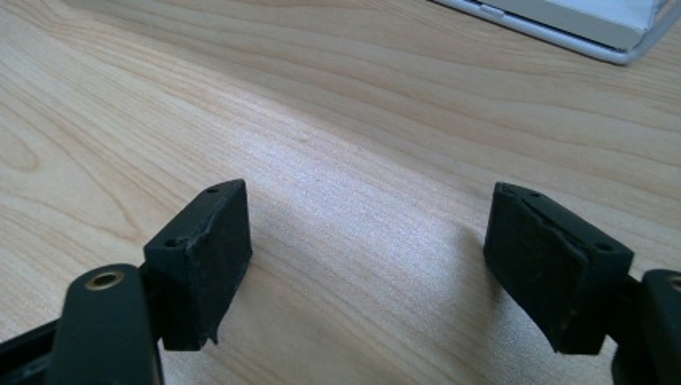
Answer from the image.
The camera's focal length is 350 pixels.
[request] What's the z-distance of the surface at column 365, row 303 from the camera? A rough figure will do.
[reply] ~10 cm
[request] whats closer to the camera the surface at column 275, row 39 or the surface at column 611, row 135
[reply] the surface at column 611, row 135
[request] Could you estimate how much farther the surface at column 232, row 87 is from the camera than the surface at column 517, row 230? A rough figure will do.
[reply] ~6 cm
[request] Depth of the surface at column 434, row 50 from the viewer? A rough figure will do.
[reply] ~15 cm
